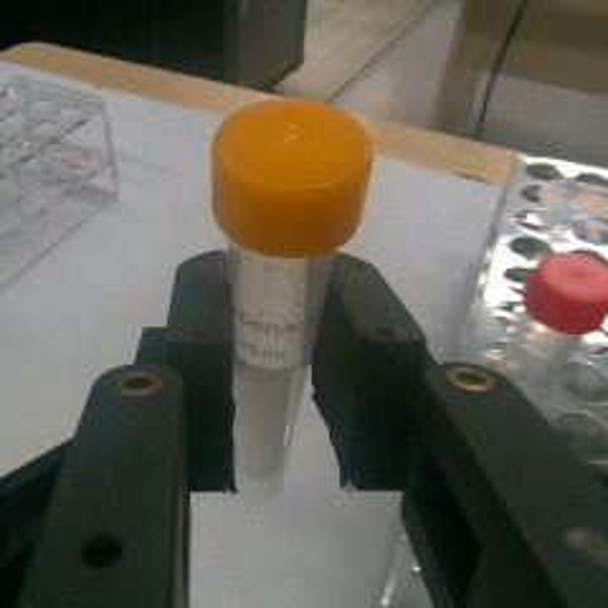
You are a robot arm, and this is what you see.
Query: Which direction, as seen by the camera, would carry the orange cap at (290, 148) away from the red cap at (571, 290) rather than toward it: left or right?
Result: left
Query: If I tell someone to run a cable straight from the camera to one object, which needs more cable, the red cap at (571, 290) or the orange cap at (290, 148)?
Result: the red cap
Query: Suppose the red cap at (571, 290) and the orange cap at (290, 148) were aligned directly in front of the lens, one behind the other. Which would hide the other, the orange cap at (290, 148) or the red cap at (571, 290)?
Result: the orange cap
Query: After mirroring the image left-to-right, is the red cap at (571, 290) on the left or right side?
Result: left
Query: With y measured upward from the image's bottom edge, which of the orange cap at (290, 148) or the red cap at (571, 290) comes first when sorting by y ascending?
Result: the red cap
